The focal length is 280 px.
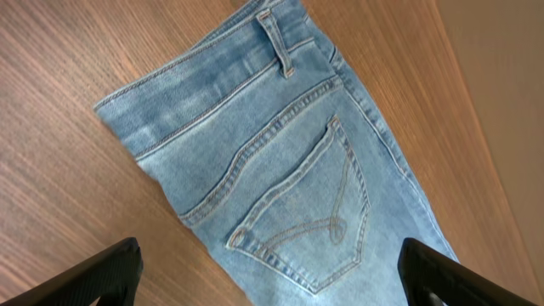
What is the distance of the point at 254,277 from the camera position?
0.794ft

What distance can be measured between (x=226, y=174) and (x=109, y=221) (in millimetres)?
89

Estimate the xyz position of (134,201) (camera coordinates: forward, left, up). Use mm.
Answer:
(196, 98, -34)

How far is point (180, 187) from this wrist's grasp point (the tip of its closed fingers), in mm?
134

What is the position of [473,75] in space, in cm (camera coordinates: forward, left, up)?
(39.2, -28.7, 11.3)

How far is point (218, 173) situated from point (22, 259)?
13.2 centimetres

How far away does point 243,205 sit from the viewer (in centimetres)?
23.5

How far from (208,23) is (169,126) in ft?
0.291

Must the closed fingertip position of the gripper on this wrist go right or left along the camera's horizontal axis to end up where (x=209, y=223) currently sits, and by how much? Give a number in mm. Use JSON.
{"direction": "left", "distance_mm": 50}

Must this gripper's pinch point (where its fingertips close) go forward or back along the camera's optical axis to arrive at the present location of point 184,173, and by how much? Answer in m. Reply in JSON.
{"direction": "forward", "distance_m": 0.115}

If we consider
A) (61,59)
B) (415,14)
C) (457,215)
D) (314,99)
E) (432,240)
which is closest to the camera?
(61,59)

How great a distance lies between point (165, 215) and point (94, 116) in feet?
0.275

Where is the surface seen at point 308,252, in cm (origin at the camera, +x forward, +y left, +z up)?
(26.8, -3.4, -9.5)

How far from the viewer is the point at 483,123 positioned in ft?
1.396

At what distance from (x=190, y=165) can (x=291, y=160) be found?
0.093 meters

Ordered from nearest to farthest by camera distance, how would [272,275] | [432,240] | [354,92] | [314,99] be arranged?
[272,275] < [314,99] < [354,92] < [432,240]

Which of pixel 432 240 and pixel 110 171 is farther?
pixel 432 240

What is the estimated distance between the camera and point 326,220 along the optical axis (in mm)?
280

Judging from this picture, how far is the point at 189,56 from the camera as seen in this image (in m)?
0.210

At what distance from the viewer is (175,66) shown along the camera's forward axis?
205 millimetres

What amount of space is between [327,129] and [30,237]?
244mm

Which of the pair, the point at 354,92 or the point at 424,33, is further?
the point at 424,33

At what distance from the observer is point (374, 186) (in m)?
0.317

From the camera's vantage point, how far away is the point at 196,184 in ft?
0.707

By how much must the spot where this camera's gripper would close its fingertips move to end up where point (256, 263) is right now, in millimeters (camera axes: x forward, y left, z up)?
(147, 14, -63)

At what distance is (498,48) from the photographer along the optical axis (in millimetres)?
349

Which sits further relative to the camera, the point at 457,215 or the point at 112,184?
the point at 457,215
